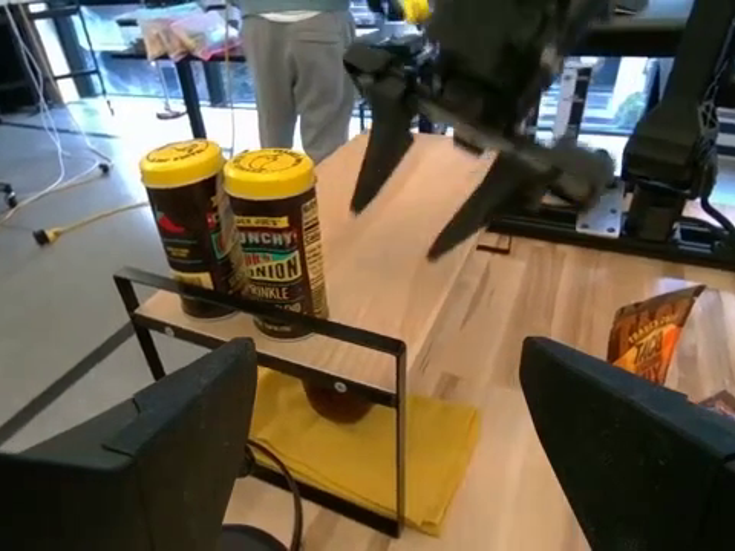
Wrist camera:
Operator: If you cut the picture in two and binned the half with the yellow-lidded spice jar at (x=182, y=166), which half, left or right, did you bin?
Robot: left
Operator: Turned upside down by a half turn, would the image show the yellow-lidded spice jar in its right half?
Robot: yes
